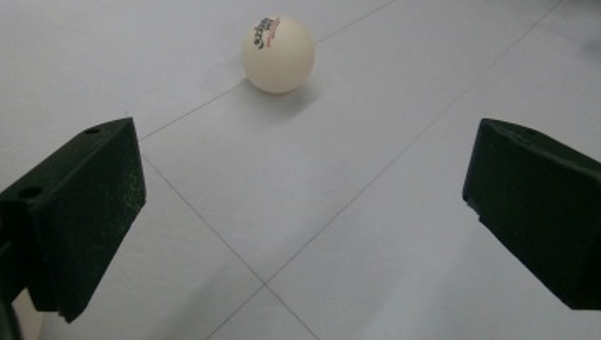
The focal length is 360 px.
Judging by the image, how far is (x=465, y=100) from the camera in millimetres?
225

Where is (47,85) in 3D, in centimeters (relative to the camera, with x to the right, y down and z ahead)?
(-13.4, -4.4, 18.2)

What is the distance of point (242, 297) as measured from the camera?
0.432ft

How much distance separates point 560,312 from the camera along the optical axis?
0.149 m

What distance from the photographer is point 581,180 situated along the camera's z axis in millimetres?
67

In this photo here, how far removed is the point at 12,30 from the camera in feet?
0.676

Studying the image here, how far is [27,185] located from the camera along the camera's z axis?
6.1 cm

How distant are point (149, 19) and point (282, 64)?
0.373 ft

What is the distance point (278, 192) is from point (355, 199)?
3.5cm

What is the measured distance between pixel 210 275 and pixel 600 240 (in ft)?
0.373

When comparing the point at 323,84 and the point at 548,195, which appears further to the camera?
the point at 323,84

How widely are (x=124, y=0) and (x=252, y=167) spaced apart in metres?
0.167

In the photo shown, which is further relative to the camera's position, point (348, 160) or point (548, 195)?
point (348, 160)

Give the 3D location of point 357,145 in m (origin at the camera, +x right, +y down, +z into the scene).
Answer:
(0.029, -0.012, 0.188)

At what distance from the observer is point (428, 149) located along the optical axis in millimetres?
194

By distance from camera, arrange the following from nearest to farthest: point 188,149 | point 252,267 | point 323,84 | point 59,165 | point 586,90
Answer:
point 59,165
point 252,267
point 188,149
point 323,84
point 586,90

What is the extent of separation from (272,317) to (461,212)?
0.101 metres

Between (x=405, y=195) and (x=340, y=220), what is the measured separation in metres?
0.036

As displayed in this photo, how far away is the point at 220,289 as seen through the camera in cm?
13.2

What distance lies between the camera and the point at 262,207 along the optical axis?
0.156 m

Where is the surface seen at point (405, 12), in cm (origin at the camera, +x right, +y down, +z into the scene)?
(8.1, -12.2, 28.2)

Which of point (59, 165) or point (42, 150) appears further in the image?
point (42, 150)

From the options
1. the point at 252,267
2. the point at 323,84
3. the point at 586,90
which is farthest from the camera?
the point at 586,90
